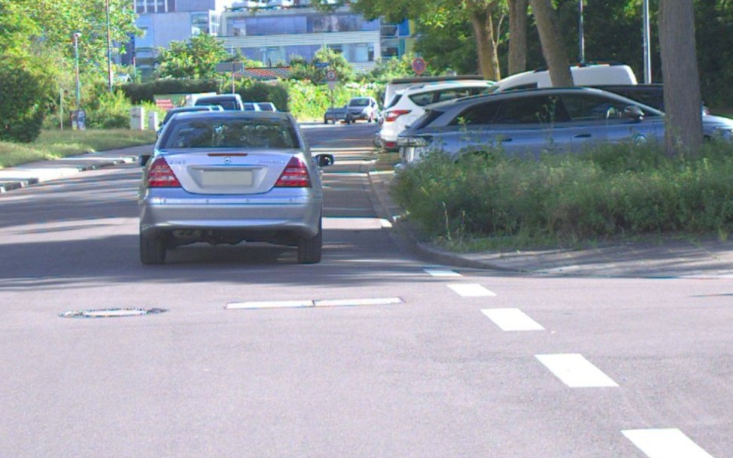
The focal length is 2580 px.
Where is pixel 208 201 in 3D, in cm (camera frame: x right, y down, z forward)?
(-138, -24, 2250)

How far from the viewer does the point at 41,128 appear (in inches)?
3130

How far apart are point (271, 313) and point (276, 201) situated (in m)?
4.49

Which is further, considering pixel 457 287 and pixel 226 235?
pixel 226 235

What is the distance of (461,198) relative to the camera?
27.2 m

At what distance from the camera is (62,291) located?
828 inches

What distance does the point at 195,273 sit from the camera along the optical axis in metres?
22.9

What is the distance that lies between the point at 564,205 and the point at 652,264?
2.52 m

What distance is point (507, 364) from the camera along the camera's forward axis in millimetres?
14518

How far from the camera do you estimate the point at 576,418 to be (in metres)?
12.2

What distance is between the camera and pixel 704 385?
1321 cm

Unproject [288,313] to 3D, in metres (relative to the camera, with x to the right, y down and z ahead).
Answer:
(-0.54, 0.59, 18.08)

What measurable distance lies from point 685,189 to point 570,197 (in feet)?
4.15

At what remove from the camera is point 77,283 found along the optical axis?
71.9 feet

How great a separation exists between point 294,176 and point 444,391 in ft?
31.2

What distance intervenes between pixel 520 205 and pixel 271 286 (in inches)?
217

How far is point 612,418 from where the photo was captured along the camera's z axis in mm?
12175

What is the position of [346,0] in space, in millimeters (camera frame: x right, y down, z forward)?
(-547, -6250, 70932)

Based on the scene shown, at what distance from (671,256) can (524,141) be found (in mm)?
6481
